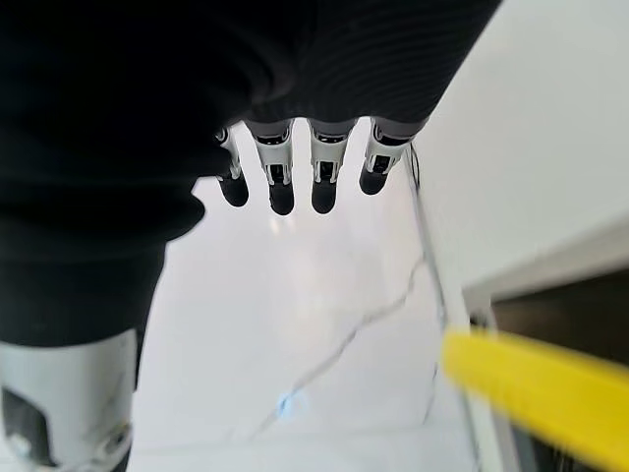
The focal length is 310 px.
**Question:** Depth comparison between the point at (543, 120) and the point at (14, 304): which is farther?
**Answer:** That would be the point at (543, 120).

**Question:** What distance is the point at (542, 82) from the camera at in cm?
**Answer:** Close to 21.0 cm.

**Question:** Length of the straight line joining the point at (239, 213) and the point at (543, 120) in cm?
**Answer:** My estimate is 42.6 cm.

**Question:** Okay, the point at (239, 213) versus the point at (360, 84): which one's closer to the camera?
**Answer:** It's the point at (360, 84).

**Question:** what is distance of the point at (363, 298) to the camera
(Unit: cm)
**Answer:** It's 47.7 cm away.

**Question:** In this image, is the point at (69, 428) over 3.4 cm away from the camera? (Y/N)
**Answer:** Y

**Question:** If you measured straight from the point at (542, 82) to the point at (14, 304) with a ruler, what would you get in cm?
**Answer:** It comes to 29.5 cm.

